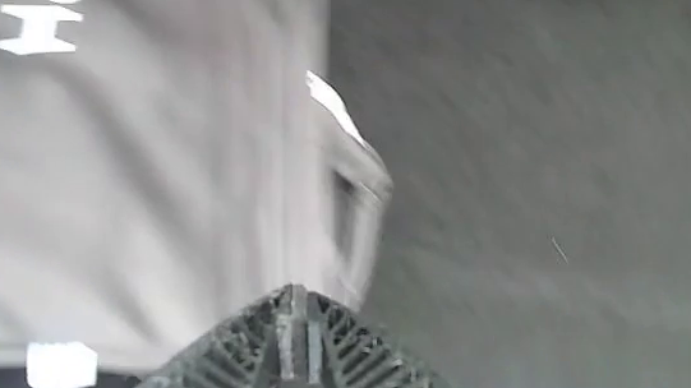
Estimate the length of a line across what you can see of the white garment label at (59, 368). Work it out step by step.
Physical span ≈ 2.6 cm
Edge pixels: (27, 369), (97, 367)
Span in pixels = √((97 - 27)² + (369 - 367)²) = 70 px
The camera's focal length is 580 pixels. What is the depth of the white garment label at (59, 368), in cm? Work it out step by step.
Distance from the camera = focal length · physical span / span in pixels = 580 · 2.6 / 70 = 21.5 cm
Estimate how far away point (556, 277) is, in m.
0.245
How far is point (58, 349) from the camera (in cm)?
21.3
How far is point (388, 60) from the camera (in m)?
0.240
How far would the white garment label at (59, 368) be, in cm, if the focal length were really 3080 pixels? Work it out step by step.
Distance from the camera = focal length · physical span / span in pixels = 3080 · 2.6 / 70 = 114.4 cm
